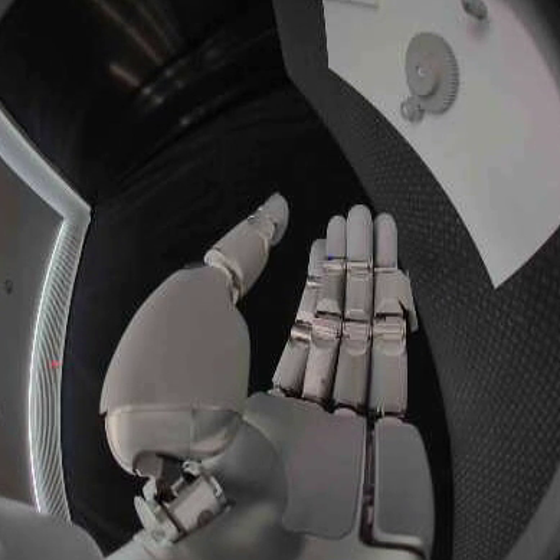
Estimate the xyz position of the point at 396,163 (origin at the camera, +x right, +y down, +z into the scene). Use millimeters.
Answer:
(151, -118, 210)

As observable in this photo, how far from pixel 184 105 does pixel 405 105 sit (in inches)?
53.46

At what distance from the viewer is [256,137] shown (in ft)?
3.124

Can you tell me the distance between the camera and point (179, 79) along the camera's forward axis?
83.9 cm

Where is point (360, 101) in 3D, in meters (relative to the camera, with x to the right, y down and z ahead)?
(0.123, -0.209, 0.231)

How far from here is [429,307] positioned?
21.7cm

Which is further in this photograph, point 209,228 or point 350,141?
point 209,228

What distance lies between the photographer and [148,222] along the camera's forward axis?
966 mm

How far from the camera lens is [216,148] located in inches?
39.49

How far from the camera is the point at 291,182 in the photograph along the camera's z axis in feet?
2.690

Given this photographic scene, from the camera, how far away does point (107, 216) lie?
1135mm

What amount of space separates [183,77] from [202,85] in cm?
12.7

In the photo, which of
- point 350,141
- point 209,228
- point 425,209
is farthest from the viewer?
point 209,228

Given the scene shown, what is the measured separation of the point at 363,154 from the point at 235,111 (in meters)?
1.154

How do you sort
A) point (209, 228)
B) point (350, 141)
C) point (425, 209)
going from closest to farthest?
point (425, 209)
point (350, 141)
point (209, 228)

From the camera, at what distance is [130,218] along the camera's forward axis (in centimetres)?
103.5

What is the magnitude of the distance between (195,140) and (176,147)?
16.8 cm

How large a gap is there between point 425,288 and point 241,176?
2.878 ft

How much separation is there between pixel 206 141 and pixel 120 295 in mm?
909

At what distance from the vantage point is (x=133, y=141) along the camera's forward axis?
1013 mm

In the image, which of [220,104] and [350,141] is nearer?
[350,141]

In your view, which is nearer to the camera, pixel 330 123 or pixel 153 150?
pixel 330 123

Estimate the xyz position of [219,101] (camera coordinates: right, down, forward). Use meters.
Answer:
(-0.375, -0.944, 1.040)
